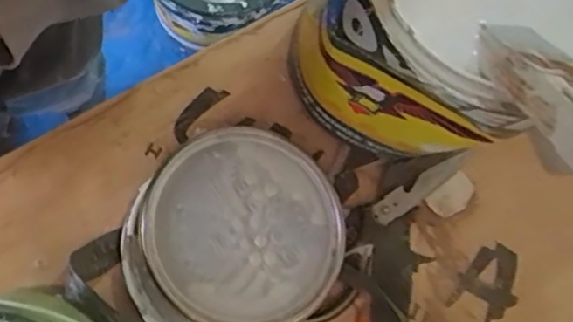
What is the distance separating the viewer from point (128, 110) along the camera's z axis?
473 millimetres

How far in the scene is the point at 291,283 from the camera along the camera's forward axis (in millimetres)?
460

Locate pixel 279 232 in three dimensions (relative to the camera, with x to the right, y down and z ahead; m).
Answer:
(-0.008, 0.054, 0.464)

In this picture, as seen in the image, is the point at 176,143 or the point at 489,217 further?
the point at 489,217

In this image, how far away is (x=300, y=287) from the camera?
0.460 meters

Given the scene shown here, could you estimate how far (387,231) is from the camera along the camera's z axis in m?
0.499

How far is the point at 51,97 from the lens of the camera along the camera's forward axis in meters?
0.599

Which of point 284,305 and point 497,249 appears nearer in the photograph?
point 284,305

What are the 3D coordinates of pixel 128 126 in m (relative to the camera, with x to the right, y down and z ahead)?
(-0.131, -0.027, 0.471)

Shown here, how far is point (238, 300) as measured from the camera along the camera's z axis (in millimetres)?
450

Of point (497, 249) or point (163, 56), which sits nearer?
point (497, 249)

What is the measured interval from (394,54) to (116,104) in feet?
0.834

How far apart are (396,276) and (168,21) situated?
0.907 meters

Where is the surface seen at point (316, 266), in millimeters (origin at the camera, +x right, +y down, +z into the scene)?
(19, 78, 465)

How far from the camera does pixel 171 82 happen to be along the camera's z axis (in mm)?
485

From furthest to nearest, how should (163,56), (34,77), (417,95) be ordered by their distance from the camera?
(163,56)
(34,77)
(417,95)

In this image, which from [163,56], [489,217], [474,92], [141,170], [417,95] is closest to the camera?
[474,92]

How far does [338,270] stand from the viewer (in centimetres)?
46.5

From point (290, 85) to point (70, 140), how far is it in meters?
0.191

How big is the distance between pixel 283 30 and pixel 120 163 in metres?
0.178

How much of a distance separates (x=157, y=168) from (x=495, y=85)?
0.876 feet

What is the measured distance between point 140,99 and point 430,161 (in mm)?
244

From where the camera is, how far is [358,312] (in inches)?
19.26
